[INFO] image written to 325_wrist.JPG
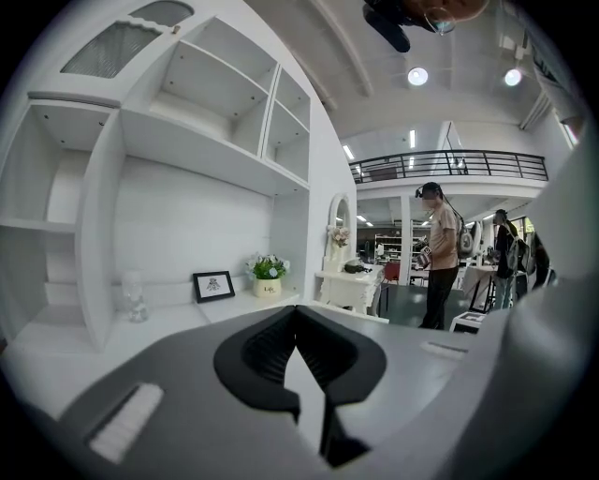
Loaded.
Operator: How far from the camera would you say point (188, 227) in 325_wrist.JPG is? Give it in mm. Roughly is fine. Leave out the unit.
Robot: 451
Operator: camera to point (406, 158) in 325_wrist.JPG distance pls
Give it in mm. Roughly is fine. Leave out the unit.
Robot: 3405
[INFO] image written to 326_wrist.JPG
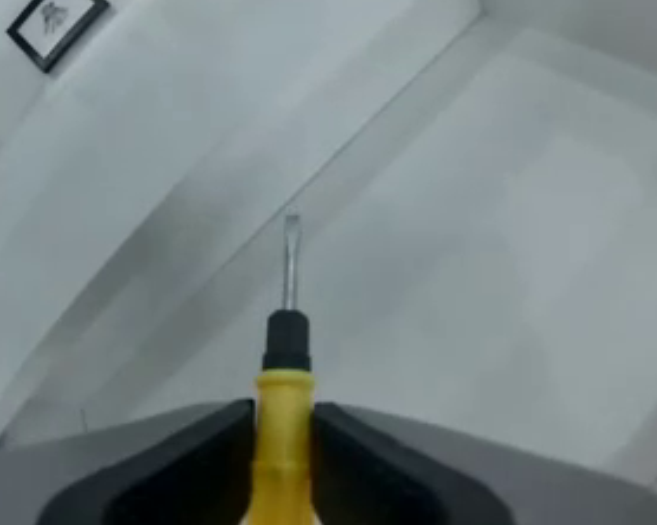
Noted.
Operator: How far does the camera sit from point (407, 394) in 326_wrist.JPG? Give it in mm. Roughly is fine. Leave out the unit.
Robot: 194
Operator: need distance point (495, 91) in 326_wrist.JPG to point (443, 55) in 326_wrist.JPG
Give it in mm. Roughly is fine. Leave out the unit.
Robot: 64
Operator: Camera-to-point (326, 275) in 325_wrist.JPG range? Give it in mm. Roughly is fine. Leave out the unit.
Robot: 1174
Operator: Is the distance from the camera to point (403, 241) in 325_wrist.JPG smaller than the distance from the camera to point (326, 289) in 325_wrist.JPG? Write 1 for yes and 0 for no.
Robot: 0
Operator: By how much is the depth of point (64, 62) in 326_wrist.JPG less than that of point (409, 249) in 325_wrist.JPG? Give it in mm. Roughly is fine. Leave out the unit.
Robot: 2880
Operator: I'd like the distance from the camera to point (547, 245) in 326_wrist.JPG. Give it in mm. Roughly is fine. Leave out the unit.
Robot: 191
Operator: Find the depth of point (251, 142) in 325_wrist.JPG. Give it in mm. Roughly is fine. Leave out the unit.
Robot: 427
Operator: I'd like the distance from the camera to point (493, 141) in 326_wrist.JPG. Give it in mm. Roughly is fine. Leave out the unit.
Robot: 225
